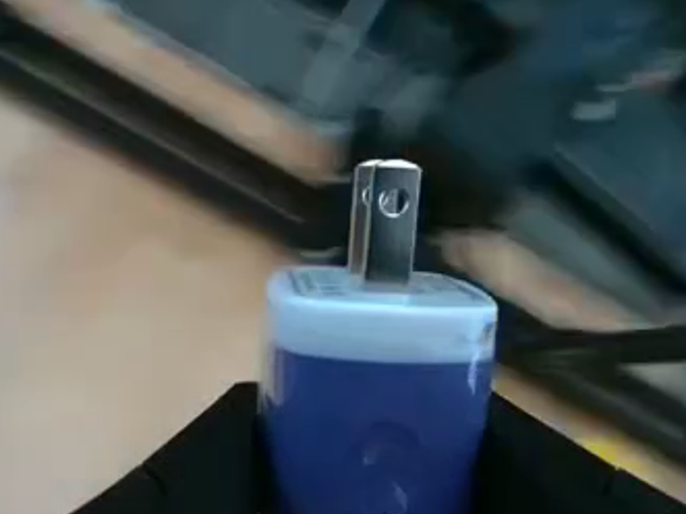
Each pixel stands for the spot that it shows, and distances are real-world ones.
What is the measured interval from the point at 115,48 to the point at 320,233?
22.6 cm

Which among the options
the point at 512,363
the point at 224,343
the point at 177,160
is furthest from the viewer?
the point at 512,363

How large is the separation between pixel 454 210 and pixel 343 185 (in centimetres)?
11.7

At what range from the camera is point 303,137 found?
0.598 meters

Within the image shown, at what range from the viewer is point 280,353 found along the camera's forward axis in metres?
0.083

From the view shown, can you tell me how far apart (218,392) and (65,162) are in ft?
0.629

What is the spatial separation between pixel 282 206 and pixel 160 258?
119 mm

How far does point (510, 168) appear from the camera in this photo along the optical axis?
0.432 metres

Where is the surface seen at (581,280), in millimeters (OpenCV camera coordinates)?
(231, 24, 676)

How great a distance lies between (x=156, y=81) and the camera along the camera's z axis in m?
0.535

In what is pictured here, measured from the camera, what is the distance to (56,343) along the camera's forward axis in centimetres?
34.5

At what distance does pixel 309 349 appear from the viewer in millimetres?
81

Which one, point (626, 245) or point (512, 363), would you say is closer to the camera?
point (512, 363)

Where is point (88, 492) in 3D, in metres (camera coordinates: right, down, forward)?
(-0.120, 0.110, 0.299)

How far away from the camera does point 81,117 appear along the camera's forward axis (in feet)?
1.556

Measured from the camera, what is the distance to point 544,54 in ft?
1.427

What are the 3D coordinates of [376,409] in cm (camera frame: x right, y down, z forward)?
(0.4, 1.9, 8.1)

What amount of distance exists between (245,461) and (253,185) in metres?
0.443

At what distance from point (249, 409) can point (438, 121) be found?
1.221 ft

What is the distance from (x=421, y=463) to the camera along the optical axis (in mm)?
82

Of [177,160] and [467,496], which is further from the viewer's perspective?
[177,160]

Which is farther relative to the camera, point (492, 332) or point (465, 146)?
point (465, 146)

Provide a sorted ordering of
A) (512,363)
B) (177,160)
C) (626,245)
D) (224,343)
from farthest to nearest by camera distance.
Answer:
(626,245) > (512,363) > (177,160) > (224,343)
